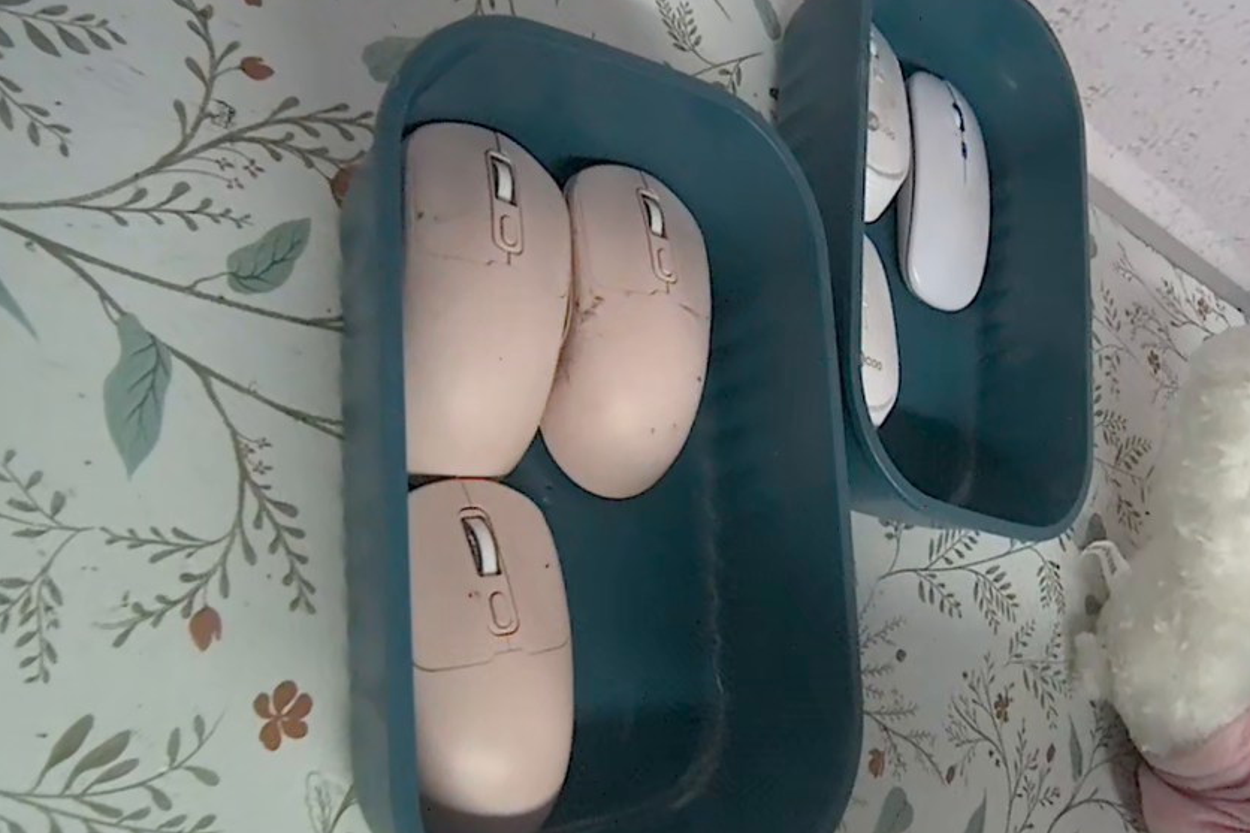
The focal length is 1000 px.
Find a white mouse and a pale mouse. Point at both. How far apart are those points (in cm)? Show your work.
White mouse: at (947, 210), depth ≈ 49.2 cm
Pale mouse: at (639, 341), depth ≈ 34.9 cm
Gap across the image ≈ 15.4 cm
Depth gap = 49.2 - 34.9 = 14.3 cm
Distance = sqrt(gap across the image^2 + depth gap^2) = sqrt(15.4^2 + 14.3^2) = 21.0 cm
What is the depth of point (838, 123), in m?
0.400
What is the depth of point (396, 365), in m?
0.257
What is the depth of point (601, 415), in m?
0.347
